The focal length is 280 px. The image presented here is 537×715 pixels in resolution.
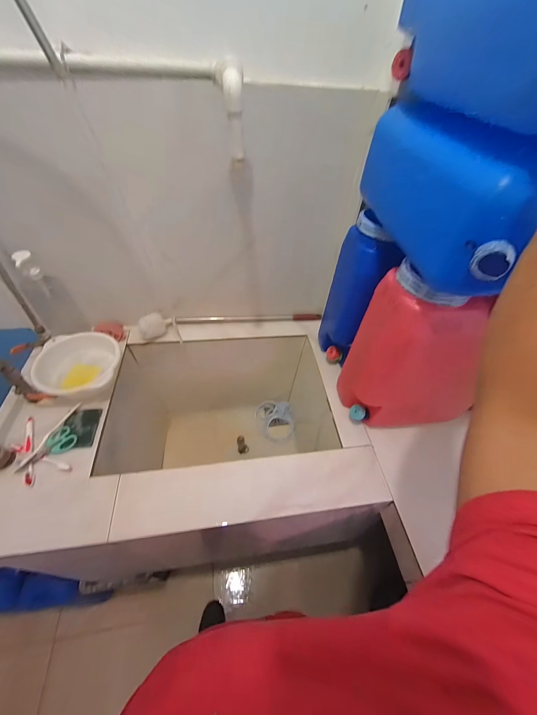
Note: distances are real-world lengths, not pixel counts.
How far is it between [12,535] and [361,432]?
2.511 ft

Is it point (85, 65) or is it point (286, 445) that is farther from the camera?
point (286, 445)

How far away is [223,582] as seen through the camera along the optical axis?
117.8 cm

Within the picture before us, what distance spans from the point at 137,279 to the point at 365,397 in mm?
710

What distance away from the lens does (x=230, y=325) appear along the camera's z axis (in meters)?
0.939

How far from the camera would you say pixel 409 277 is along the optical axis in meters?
0.451

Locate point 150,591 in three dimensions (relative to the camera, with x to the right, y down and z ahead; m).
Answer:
(-0.494, 0.979, 1.163)

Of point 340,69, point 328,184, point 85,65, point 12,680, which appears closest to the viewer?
point 85,65

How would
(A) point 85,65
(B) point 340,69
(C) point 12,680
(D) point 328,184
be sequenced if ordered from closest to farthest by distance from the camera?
(A) point 85,65 → (B) point 340,69 → (D) point 328,184 → (C) point 12,680

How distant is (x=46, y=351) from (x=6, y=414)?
0.602 feet

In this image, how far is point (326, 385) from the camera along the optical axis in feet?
2.651

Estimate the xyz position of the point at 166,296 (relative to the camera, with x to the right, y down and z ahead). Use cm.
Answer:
(-31.1, -18.6, 84.7)

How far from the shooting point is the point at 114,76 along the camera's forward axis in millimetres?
534

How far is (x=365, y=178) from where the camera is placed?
1.869 feet

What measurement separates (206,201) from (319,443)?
75.2 centimetres

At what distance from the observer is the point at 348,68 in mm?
551

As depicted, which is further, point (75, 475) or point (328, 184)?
point (328, 184)

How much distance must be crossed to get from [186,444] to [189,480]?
493 millimetres

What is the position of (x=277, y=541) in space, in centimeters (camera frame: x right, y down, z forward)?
(2.8, 56.2, 85.1)

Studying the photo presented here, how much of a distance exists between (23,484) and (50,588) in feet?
1.922

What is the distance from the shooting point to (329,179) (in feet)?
2.341

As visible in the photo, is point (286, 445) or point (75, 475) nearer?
point (75, 475)

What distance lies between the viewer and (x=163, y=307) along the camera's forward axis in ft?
2.807
